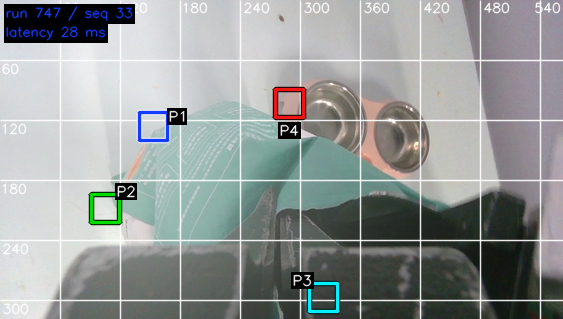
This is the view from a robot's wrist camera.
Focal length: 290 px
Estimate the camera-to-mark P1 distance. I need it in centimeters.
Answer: 40.8 cm
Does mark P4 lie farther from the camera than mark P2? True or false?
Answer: True
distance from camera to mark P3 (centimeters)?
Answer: 3.1 cm
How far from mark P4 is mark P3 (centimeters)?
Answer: 44.2 cm
